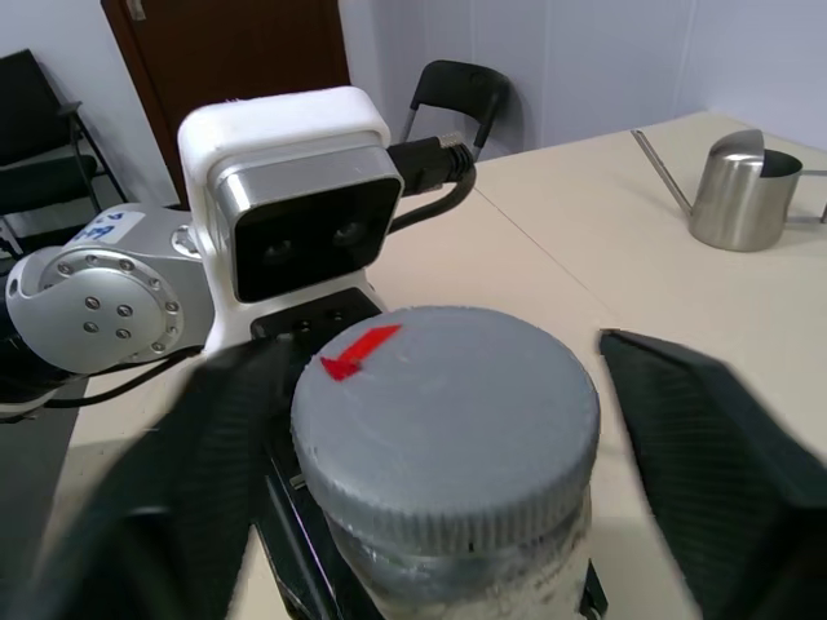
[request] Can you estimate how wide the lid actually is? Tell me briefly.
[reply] The breadth of the lid is about 4.3 centimeters.
